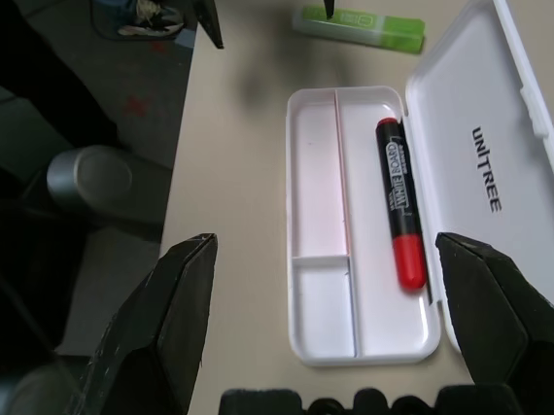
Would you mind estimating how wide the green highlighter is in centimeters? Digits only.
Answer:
2.9
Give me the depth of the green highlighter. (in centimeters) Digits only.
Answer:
31.9
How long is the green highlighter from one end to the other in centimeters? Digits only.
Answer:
11.2
